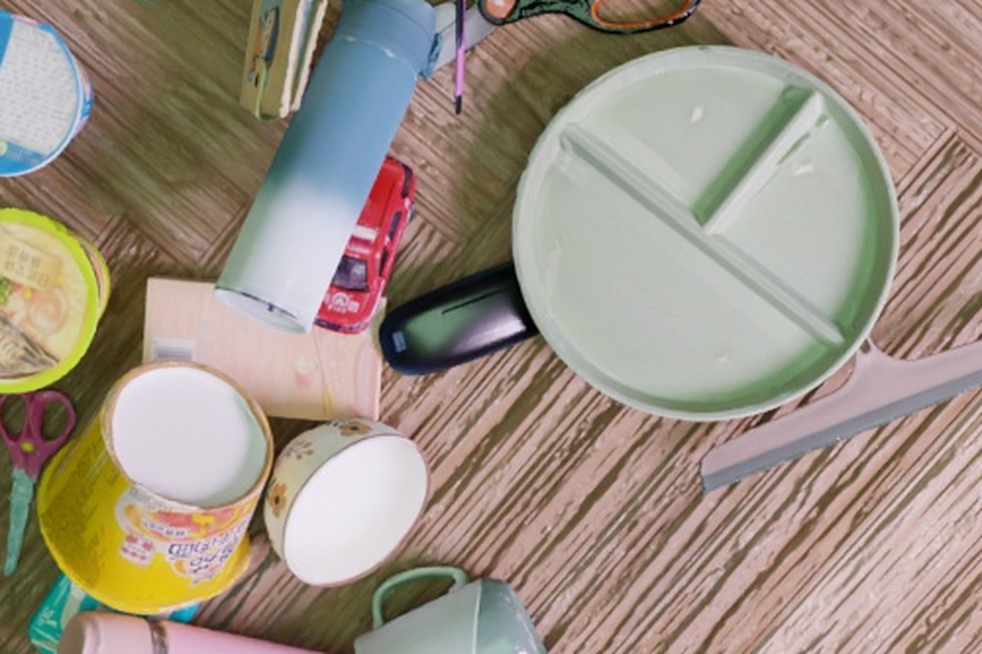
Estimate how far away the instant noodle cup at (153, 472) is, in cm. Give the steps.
Endpoints: (150, 361), (150, 615)
Actual size ≈ 15.8 cm
Size in pixels = 615 − 361 = 254 px
Focal length ≈ 1800 px
Distance = focal length × actual size / size in pixels = 1800 × 15.8 / 254 = 112.0 cm
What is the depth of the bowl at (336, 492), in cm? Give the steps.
Endpoints: (345, 419), (345, 584)
Actual size ≈ 10.6 cm
Size in pixels = 584 − 419 = 165 px
Distance = focal length × actual size / size in pixels = 1800 × 10.6 / 165 = 115.6 cm
